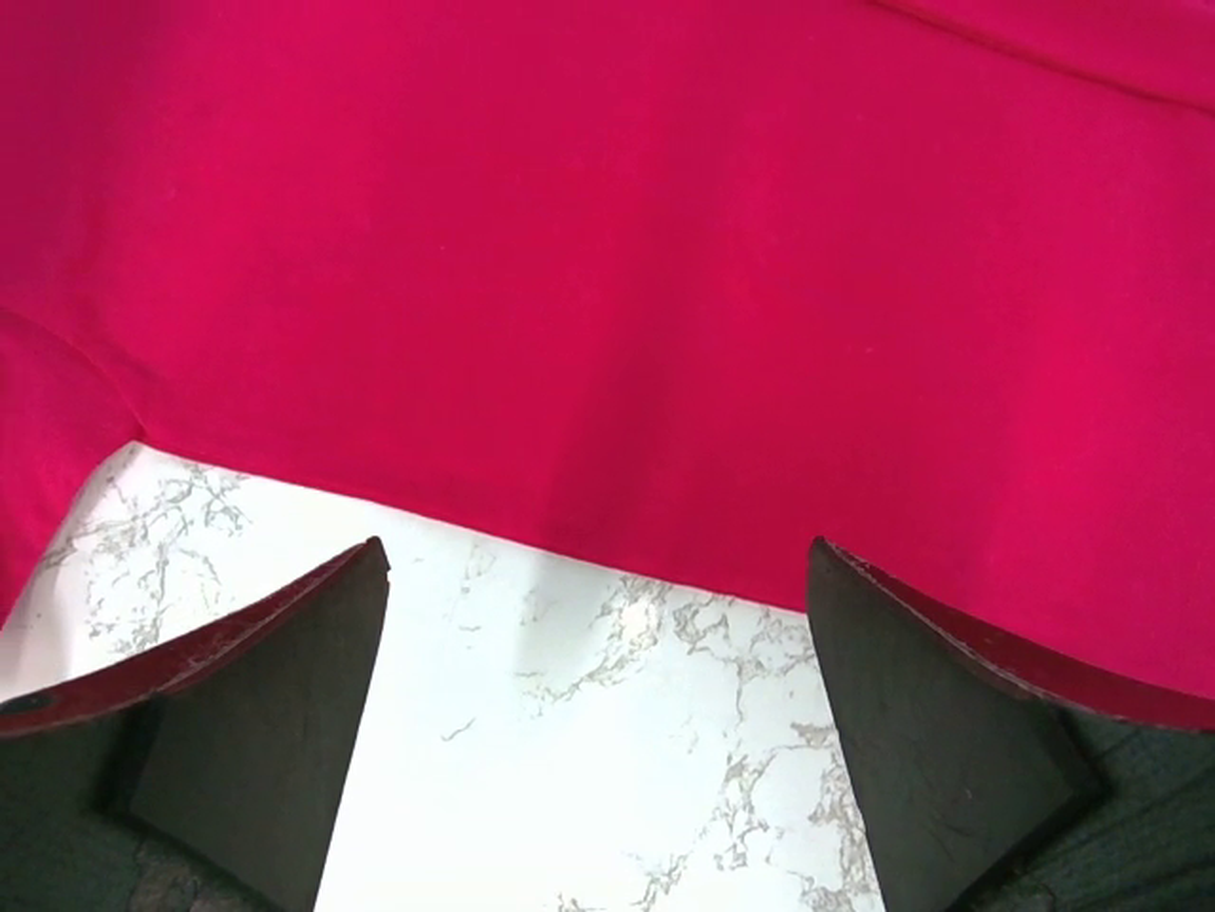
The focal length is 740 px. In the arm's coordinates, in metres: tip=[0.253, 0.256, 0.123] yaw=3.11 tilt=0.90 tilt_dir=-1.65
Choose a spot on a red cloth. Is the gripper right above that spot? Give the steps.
Red cloth: pixel (676, 289)
Going straight down, the gripper lands at: (576, 527)
Offset right in the picture ≈ 0.035 m
Offset up in the picture ≈ 0.083 m
Picture right, in the arm's axes = (cos(yaw), sin(yaw)) = (cos(3.11), sin(3.11)) = (-1.000, 0.032)
Picture up, in the arm's axes = (-sin(yaw), cos(yaw)) = (-0.032, -1.000)
Move = offset right × picture right + offset up × picture up = 0.035 × (-1.000, 0.032) + 0.083 × (-0.032, -1.000) = (-0.038, -0.082) m
New position = tip + move = (0.253, 0.256) + (-0.038, -0.082) = (0.215, 0.174) m
Distance to move = √((-0.038)² + (-0.082)²) = 0.090 m
Lined up (within 0.02 m)? 0.090 ≥ 0.02, so no
